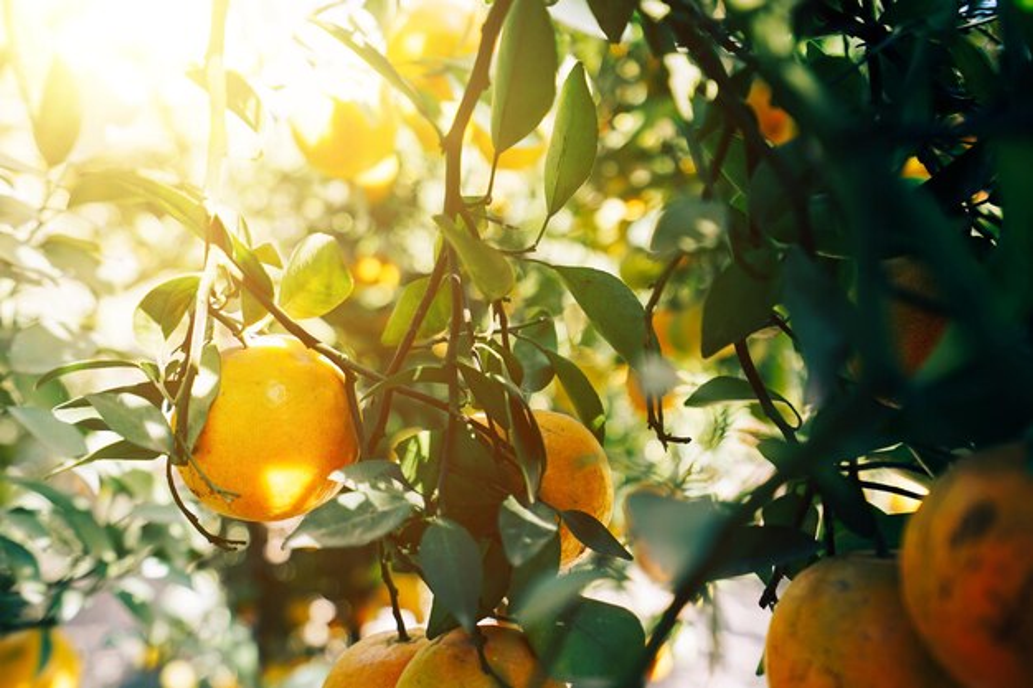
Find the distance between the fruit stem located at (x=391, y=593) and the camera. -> 54.7 cm
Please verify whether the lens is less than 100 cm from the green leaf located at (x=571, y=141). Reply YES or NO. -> YES
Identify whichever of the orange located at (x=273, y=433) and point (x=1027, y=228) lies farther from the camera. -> The orange located at (x=273, y=433)
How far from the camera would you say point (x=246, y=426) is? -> 53.0 cm
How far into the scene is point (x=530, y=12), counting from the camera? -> 48.9 cm
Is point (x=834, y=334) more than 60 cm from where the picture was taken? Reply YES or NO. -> NO
